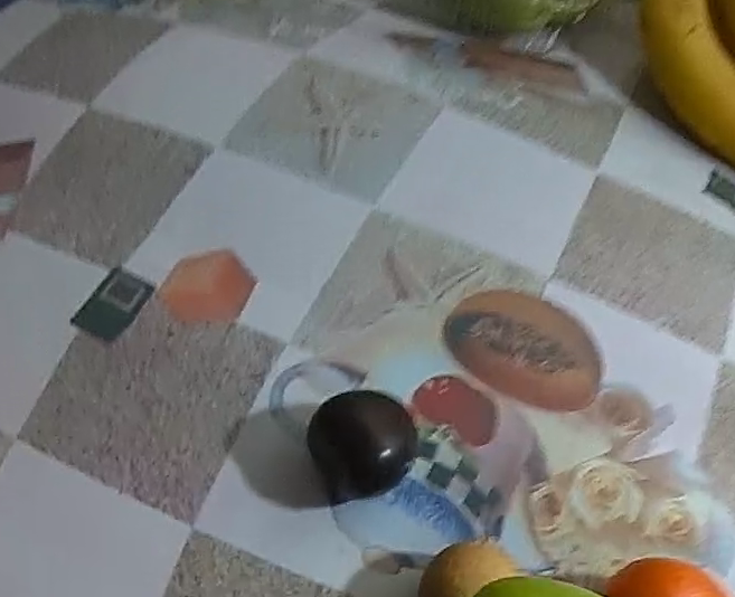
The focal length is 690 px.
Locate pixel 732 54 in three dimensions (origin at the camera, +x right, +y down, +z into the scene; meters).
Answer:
(0.153, -0.123, 0.274)

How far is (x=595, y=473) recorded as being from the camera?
19.2cm

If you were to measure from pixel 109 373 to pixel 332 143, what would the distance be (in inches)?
4.55

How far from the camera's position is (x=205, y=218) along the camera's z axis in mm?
237

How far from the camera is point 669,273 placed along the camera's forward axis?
23.7 cm

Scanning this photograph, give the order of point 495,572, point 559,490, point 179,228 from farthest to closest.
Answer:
point 179,228
point 559,490
point 495,572

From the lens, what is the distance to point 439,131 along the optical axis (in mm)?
268

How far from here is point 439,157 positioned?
260 millimetres

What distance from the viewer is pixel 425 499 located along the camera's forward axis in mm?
185

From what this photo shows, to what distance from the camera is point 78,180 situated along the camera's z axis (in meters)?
0.246

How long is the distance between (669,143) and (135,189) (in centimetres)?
22.0

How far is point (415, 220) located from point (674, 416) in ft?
0.363

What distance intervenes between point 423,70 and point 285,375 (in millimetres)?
155

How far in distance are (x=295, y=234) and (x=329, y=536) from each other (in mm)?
103

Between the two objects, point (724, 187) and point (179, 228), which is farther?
point (724, 187)

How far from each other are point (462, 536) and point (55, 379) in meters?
0.135

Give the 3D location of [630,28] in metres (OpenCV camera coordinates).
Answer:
(0.130, -0.158, 0.346)

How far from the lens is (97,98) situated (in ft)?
0.886

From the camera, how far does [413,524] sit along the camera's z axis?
7.09 inches

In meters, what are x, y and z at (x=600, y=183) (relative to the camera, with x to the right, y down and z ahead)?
(0.088, -0.048, 0.260)

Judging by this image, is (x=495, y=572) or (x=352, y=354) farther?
(x=352, y=354)

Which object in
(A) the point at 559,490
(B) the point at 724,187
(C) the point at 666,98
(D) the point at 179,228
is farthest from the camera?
(C) the point at 666,98

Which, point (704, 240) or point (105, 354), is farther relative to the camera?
point (704, 240)
